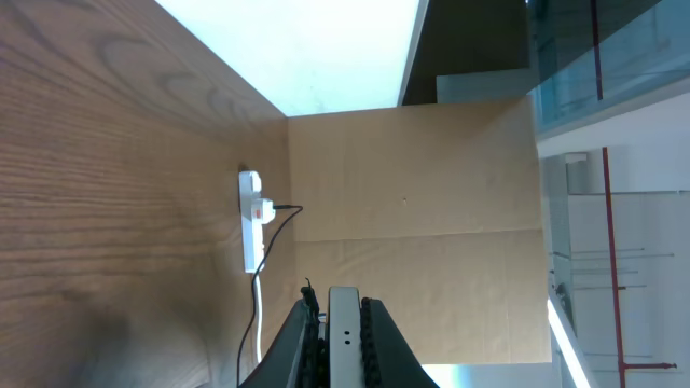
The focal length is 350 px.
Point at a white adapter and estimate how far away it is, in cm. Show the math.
Position in the image: (257, 210)
Edges: (255, 172), (261, 260)
Apparent size = √((261 − 255)² + (260 − 172)²) = 88 px
Actual size ≈ 18.7 cm
Distance from the camera = focal length × actual size ÷ apparent size = 350 × 18.7 ÷ 88 = 74.4 cm
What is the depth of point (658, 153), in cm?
274.4
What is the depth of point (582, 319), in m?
3.04
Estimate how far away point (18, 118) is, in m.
0.27
